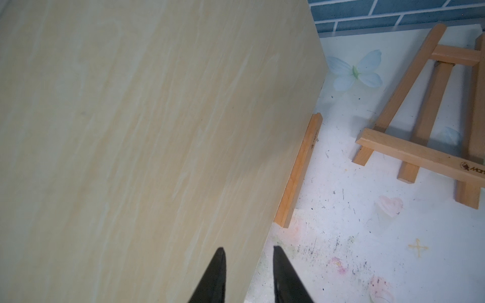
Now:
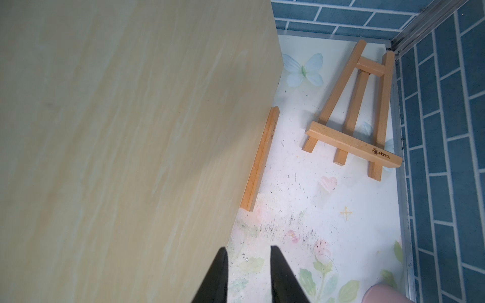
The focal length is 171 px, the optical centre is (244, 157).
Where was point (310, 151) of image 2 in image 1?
[363, 163]
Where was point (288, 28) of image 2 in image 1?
[337, 29]
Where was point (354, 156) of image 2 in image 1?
[429, 172]
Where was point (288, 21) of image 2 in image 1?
[336, 22]
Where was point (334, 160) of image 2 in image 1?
[398, 177]
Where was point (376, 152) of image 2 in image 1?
[467, 168]
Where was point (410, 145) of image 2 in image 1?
out of view
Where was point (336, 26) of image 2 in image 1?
[401, 14]
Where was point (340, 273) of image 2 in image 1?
out of view
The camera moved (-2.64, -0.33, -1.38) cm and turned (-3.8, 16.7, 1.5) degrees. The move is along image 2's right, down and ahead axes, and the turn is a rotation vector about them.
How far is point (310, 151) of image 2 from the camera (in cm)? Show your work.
In image 1: (363, 163)
Lens distortion: small
Corrected for the turn = (363, 163) rotated by (3.8, -16.7, -1.5) degrees = (300, 149)
Disparity in x = 300 - 310 = -10 px
Pixels from centre = 300 - 244 = 56 px
Depth = (focal length * move right - pixels from centre * move ahead) / disparity = (171 * (-2.64) - 56 * (-1.38)) / (-10) = (-451.44 - (-77.28)) / (-10) = -374.16 / (-10) = 37.4 cm
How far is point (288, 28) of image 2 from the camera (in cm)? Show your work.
In image 1: (337, 29)
Lens distortion: small, but non-square pixels can throw off triangulation
Depth by eye: about 44.0 cm
